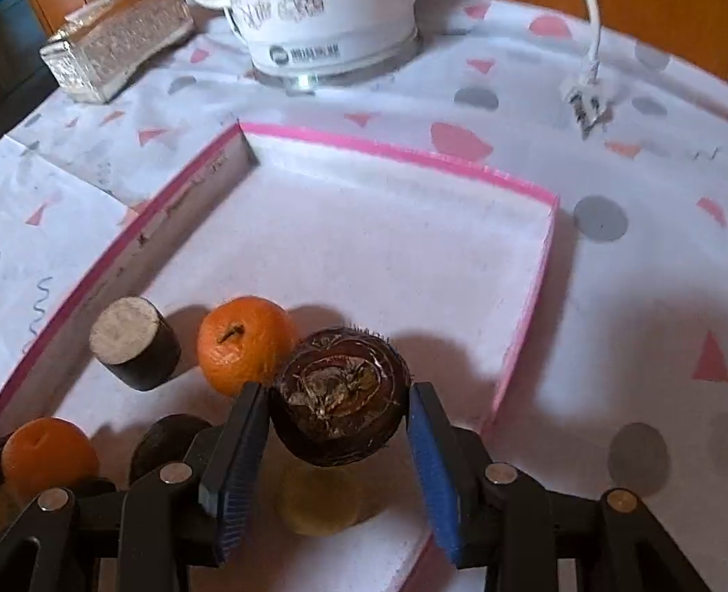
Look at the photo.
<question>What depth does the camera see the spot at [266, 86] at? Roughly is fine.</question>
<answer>Depth: 311 mm.</answer>
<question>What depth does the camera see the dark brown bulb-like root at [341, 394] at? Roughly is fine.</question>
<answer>Depth: 117 mm.</answer>
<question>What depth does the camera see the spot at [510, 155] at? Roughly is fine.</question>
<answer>Depth: 210 mm.</answer>
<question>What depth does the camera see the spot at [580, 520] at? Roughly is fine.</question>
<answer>Depth: 68 mm.</answer>
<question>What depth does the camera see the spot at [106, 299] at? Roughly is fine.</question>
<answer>Depth: 188 mm.</answer>
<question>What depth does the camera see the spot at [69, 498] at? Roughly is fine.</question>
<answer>Depth: 60 mm.</answer>
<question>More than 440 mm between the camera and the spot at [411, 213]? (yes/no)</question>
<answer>No.</answer>
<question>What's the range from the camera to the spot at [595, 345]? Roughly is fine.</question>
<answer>I'd estimate 157 mm.</answer>
